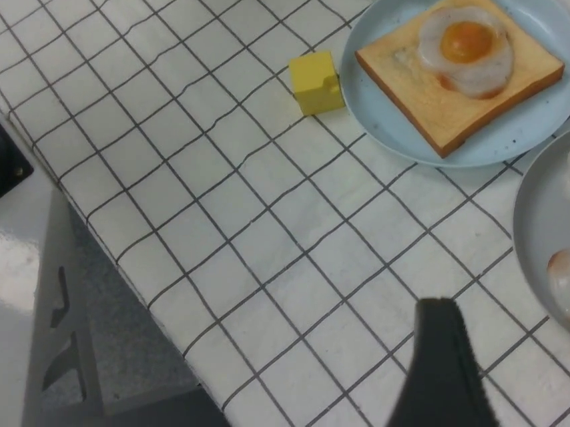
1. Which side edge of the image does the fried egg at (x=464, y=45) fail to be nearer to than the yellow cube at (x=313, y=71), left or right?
left
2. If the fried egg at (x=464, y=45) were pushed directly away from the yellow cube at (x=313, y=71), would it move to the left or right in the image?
right
